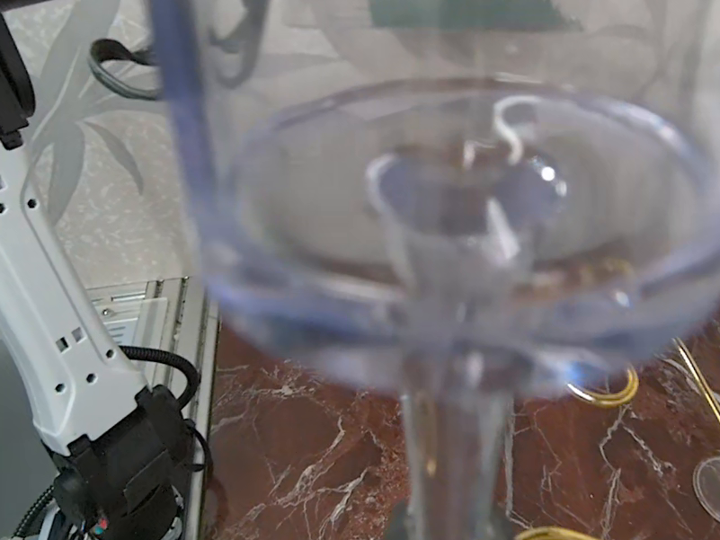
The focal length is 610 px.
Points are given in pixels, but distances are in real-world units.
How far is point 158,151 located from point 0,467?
0.324 m

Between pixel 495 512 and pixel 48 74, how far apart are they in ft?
2.297

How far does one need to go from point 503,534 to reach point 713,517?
0.568m

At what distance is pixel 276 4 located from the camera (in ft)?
0.244

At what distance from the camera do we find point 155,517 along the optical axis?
0.536 metres

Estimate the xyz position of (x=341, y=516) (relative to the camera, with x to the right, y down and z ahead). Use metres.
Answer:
(-0.012, 0.199, 0.573)

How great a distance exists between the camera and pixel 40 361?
433 millimetres

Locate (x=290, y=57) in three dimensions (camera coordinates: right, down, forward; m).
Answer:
(-0.009, -0.026, 0.078)

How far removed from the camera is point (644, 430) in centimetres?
60.8

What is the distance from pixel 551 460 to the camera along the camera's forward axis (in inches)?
23.34

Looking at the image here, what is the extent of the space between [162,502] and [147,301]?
315 millimetres

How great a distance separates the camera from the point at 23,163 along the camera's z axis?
1.353 ft

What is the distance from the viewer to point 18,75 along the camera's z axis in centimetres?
39.5

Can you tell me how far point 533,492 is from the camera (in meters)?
0.573

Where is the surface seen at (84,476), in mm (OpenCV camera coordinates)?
(-179, 125, 455)

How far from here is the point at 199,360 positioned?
28.53 inches
